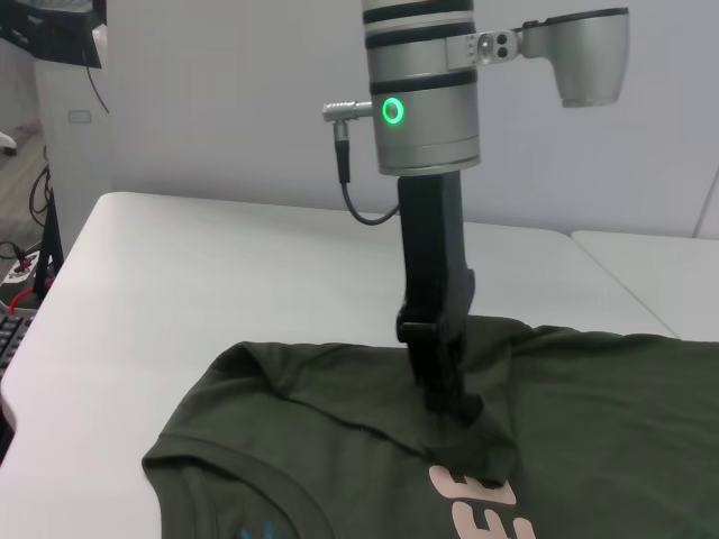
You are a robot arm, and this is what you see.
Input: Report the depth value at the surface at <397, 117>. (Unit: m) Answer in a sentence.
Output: It's about 0.371m away.
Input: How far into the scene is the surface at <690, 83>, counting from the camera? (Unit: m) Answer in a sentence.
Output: The depth is 0.807m.
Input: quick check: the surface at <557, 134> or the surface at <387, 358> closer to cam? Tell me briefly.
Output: The surface at <387, 358>, by the look of it.
